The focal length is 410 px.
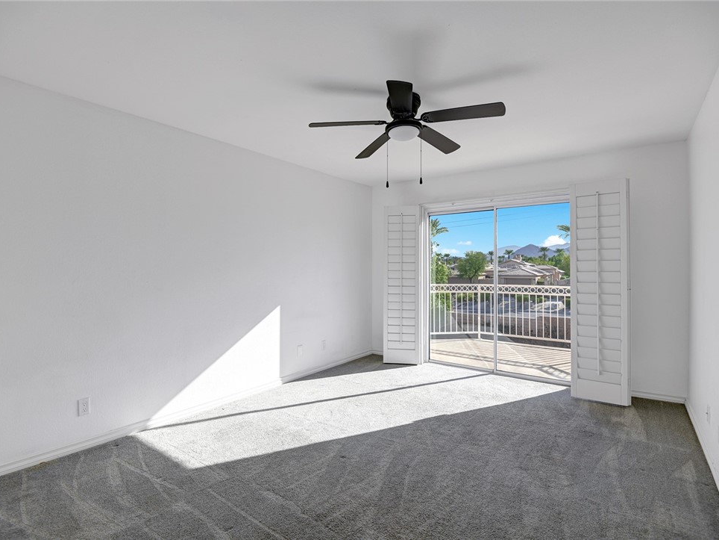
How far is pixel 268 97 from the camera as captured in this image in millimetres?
2809

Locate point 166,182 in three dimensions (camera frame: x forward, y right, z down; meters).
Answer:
(3.33, -1.60, -0.72)

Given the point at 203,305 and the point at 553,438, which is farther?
the point at 203,305

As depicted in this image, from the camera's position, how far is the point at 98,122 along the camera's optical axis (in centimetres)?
288

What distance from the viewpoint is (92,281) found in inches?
112

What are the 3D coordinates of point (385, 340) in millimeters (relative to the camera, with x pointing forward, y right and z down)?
(5332, 338, 915)

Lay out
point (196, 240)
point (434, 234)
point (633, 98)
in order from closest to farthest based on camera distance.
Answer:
point (633, 98) → point (196, 240) → point (434, 234)

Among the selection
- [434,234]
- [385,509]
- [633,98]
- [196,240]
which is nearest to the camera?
[385,509]

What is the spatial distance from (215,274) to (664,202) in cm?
422

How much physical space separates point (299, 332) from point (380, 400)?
1.31 m

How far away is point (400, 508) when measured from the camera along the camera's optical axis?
2.18m

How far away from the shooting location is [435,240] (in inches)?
218

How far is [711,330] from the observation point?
2.73m

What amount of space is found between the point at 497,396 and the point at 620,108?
2.66 meters

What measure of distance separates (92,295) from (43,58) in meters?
1.50

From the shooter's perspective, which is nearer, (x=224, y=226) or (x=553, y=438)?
(x=553, y=438)

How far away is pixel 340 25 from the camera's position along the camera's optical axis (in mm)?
1987

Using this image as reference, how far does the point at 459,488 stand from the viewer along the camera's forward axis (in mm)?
2381

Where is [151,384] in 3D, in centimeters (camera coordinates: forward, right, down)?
(321, -166, 91)

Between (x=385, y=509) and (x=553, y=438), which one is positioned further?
(x=553, y=438)

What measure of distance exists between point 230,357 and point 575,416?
10.2 feet

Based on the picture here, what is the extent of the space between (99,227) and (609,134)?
13.9 feet

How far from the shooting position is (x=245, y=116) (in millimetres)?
3163
